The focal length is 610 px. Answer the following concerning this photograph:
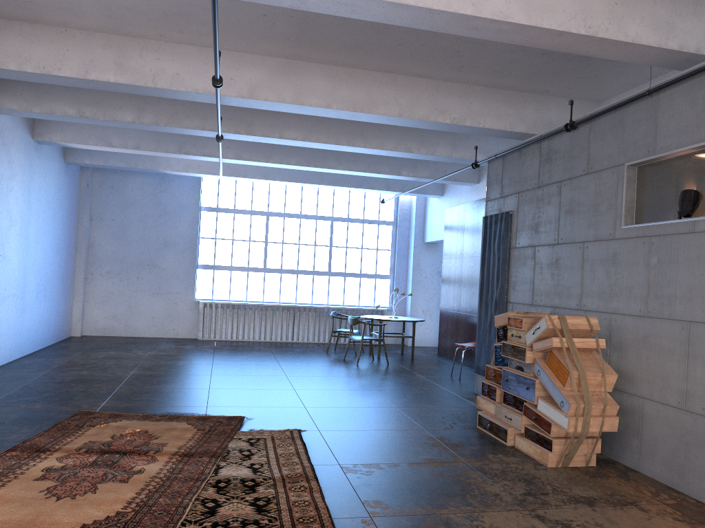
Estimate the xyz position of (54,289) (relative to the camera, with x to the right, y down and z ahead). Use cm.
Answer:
(-605, 22, 1138)

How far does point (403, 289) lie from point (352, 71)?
329 inches

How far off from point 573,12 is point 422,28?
114 centimetres

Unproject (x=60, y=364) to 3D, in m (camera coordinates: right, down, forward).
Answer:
(-4.81, 1.32, 9.25)

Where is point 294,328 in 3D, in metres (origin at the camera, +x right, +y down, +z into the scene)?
(-1.94, 1.19, 14.05)

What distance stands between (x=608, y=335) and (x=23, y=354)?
8889mm

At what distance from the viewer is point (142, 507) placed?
3.79 m

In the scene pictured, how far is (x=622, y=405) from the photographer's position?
5.49 meters

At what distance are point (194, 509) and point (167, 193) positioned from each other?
10.9m

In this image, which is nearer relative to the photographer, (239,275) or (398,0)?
(398,0)

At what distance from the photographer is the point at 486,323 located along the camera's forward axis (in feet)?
27.3

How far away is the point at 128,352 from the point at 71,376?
2.66 metres

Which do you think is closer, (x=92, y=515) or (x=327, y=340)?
(x=92, y=515)

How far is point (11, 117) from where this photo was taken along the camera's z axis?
28.5 ft

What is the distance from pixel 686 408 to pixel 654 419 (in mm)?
393

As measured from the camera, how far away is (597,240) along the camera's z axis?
236 inches

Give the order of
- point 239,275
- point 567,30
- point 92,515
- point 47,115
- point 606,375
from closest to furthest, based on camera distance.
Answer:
point 92,515 → point 567,30 → point 606,375 → point 47,115 → point 239,275

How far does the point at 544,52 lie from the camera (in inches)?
248

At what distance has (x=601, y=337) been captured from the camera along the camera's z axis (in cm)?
585

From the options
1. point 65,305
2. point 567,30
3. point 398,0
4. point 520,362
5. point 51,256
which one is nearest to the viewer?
point 398,0

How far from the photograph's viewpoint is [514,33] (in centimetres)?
466

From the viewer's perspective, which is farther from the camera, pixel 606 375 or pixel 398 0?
pixel 606 375

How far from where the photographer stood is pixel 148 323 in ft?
44.3
